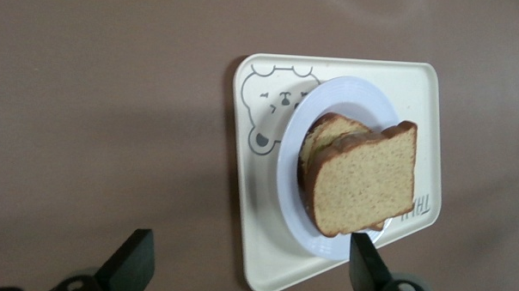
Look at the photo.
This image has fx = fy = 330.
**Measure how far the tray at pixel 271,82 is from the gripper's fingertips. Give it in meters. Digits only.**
0.243

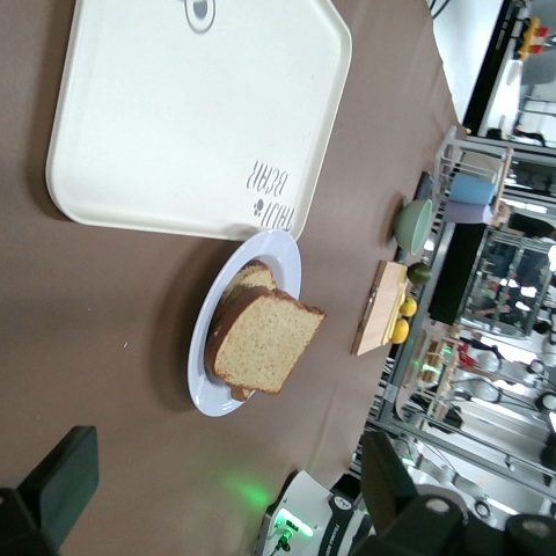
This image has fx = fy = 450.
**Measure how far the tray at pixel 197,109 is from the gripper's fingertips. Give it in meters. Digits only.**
0.289

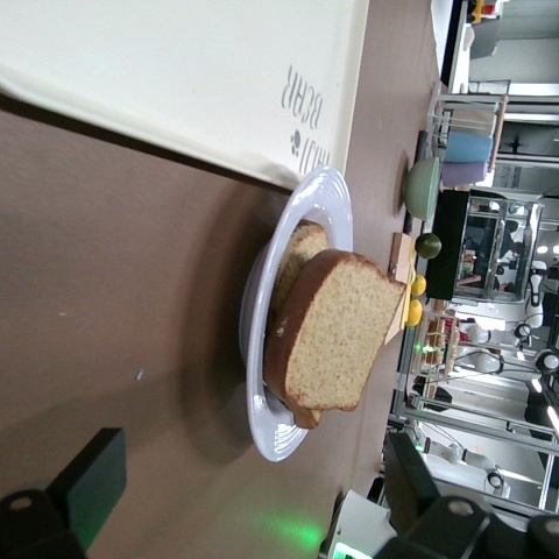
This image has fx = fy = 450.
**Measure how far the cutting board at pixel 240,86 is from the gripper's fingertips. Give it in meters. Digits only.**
0.193

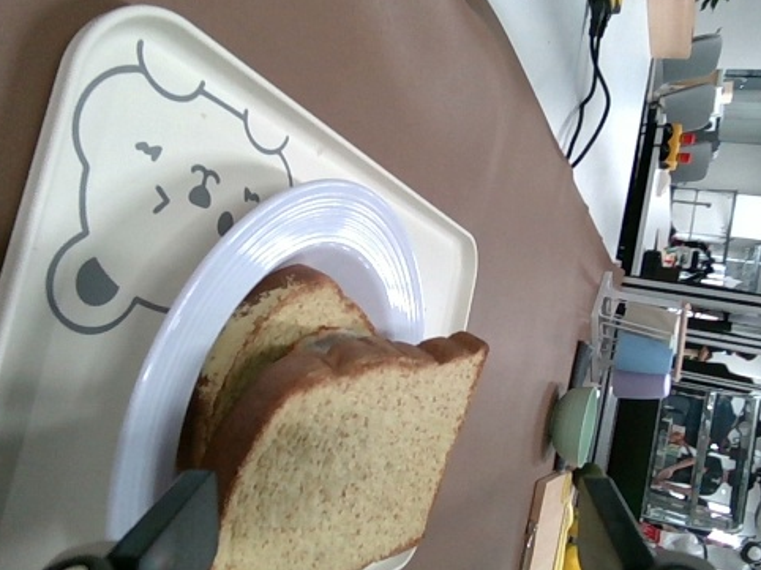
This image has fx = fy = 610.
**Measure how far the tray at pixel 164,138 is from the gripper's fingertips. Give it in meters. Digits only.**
0.155

